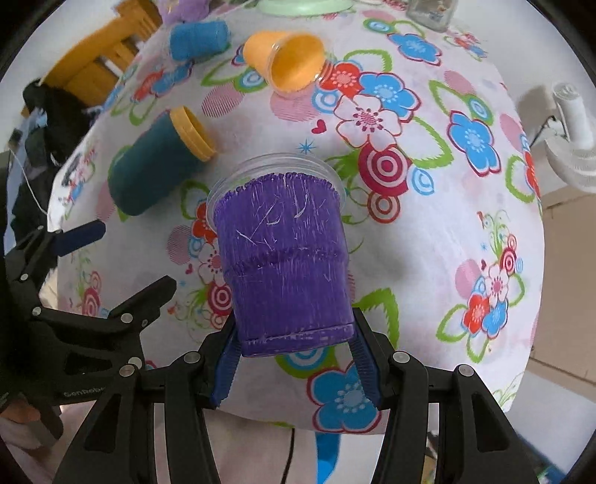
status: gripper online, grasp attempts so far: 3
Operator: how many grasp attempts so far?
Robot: There have been 3 grasp attempts so far.
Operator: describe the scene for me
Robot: A black gripper is at a table covered with a colorful printed cloth, with a scratched purple cup between its jaws. Other cups and containers sit further back on the table. There's a wooden chair at the upper left and a white fan-like object off to the right.
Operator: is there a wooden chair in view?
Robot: Yes, there's a wooden chair at the upper left.
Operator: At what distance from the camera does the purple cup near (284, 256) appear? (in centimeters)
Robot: 9 centimetres
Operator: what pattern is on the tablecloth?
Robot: colorful flowers, leaves and swirls
